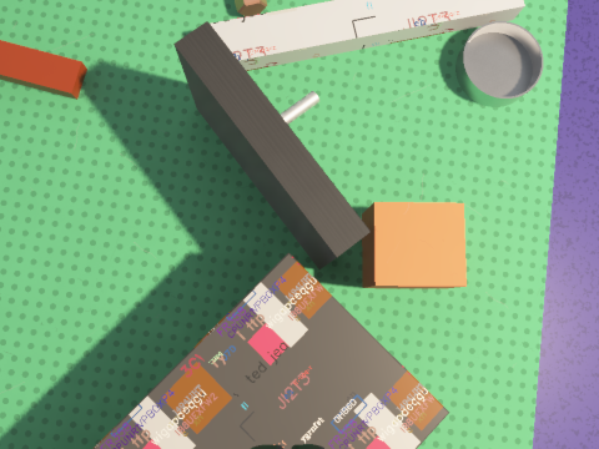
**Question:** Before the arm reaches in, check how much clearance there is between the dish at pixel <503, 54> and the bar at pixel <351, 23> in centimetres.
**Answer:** 0.6

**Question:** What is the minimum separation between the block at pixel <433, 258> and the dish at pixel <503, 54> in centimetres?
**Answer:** 8.5

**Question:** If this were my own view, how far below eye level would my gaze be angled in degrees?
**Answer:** 82

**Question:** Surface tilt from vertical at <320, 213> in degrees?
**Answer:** 90

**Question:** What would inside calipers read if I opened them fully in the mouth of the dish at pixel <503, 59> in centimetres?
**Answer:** 5.3

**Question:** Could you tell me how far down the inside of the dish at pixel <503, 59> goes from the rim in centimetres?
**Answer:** 1.4

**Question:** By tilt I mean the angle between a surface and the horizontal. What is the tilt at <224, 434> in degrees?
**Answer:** 0

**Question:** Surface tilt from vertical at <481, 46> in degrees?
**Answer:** 90

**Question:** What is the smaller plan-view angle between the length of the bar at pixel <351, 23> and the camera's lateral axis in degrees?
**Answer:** 12

